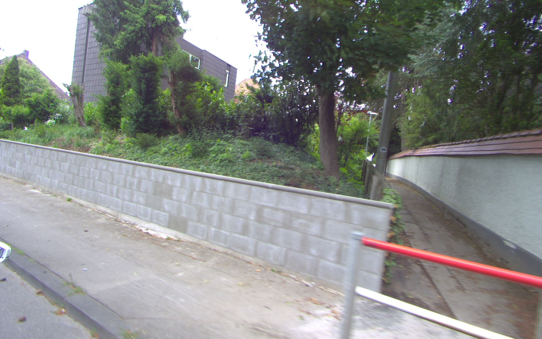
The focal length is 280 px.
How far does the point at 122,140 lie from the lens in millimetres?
9930

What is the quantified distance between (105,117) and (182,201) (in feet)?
27.5

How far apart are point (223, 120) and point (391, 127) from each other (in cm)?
555

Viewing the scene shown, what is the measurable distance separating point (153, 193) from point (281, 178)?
9.44ft

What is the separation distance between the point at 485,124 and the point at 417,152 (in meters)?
8.35

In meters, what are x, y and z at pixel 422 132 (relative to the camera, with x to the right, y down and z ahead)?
(8.48, -2.45, 15.73)

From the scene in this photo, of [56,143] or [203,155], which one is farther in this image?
[56,143]

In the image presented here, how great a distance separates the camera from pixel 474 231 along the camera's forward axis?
6190mm

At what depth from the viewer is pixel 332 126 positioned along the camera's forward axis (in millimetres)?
7592

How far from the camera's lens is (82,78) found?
18.9 metres

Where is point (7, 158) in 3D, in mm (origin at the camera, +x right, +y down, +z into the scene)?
(-8963, -596, 9437)

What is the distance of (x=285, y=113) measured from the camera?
9113 mm

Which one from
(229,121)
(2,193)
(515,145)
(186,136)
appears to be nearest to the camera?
(515,145)

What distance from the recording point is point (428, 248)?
17.9 feet

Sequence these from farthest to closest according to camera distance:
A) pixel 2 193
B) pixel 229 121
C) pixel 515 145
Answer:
pixel 229 121 → pixel 2 193 → pixel 515 145

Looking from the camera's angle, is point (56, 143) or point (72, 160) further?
point (56, 143)

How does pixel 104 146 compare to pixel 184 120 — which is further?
pixel 104 146

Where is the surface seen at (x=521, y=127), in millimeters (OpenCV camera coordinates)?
(5415, -1033, 6046)

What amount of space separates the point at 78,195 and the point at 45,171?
6.73 ft

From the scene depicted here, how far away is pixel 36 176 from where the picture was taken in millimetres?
8189

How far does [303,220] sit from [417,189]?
38.6 feet

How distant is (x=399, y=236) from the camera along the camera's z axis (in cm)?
371

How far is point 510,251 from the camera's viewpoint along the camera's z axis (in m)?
4.65
